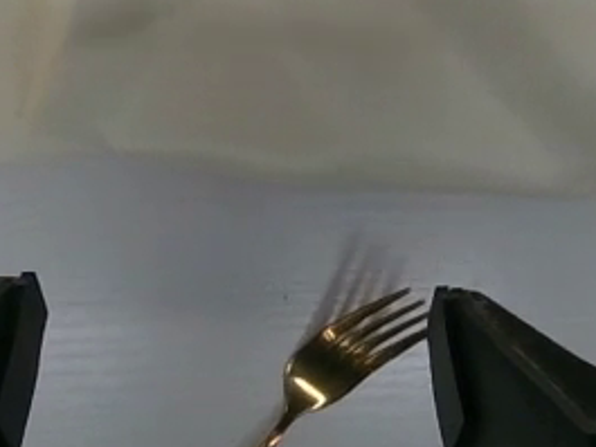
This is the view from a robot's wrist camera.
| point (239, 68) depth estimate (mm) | 239 |
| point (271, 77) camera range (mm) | 242 |
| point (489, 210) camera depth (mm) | 270 |
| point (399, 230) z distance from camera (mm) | 264 |
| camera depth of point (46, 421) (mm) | 262 |
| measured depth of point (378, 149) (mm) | 254 |
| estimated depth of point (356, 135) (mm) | 252 |
